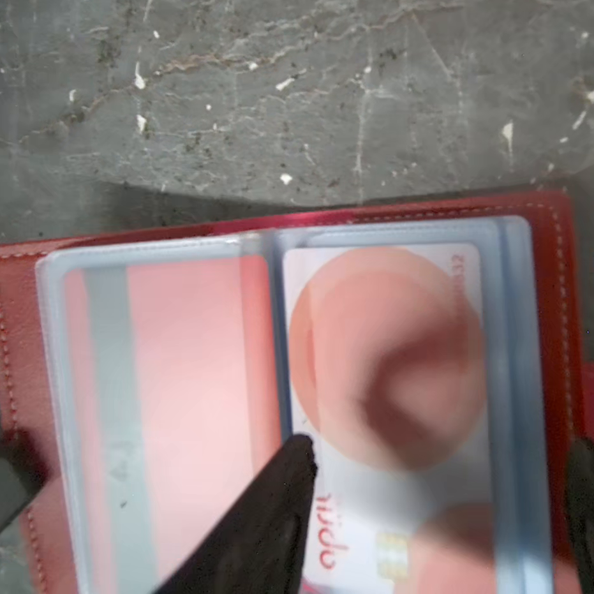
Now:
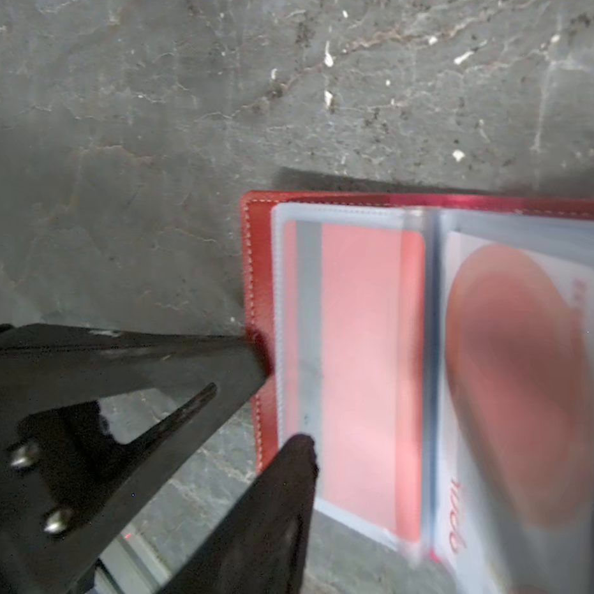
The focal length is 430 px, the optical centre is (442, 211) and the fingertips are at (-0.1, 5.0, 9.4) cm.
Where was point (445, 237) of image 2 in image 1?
[285, 258]
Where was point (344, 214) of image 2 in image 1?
[157, 251]
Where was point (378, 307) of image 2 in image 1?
[216, 346]
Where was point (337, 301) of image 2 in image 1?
[157, 353]
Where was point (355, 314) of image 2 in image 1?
[183, 362]
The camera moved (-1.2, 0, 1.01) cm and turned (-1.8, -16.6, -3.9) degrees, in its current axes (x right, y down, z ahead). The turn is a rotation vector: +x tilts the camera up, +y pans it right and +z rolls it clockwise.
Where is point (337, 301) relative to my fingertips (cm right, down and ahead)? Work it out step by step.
Same point in image 1: (157, 353)
Lens distortion: small
Corrected for the turn = (157, 353) rotated by (1.8, 16.6, 3.9) degrees = (306, 308)
Disparity in x = 306 - 337 = -31 px
Pixels from centre = 306 - 442 = -136 px
Depth = (focal length * move right - pixels from centre * move ahead) / disparity = (430 * (-1.2) - (-136) * 1.01) / (-31) = (-516 - (-137.36)) / (-31) = -378.64 / (-31) = 12.2 cm
Right of the camera: about -3.0 cm
Down from the camera: about 2.4 cm
Offset = (right, down, depth) - fingertips = (-3.0, 2.4, 12.2) - (-0.1, 5.0, 9.4) = (-2.9, -2.6, 2.8) cm
Between the fingers? no
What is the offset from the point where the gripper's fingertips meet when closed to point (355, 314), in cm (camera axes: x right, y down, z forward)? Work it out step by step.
Same point in image 1: (183, 362)
Lens distortion: small
Corrected for the turn = (183, 362) rotated by (1.8, 16.6, 3.9) degrees = (325, 319)
Disparity in x = 325 - 355 = -30 px
Pixels from centre = 325 - 442 = -117 px
Depth = (focal length * move right - pixels from centre * move ahead) / disparity = (430 * (-1.2) - (-117) * 1.01) / (-30) = (-516 - (-118.17)) / (-30) = -397.83 / (-30) = 13.3 cm
Right of the camera: about -2.7 cm
Down from the camera: about 3.0 cm
Offset = (right, down, depth) - fingertips = (-2.7, 3.0, 13.3) - (-0.1, 5.0, 9.4) = (-2.6, -2.0, 3.9) cm
Between the fingers? no
